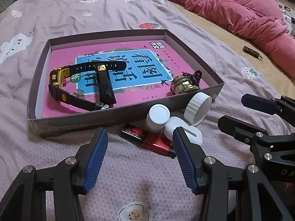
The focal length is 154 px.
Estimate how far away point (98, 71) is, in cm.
23.2
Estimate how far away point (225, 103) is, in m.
0.258
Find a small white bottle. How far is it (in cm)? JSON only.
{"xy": [157, 116], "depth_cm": 17.6}
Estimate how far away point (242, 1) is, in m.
0.676
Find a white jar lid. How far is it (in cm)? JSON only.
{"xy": [198, 107], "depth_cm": 19.6}
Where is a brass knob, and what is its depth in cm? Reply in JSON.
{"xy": [184, 85], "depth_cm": 21.6}
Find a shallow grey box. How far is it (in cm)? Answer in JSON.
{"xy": [83, 118], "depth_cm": 16.9}
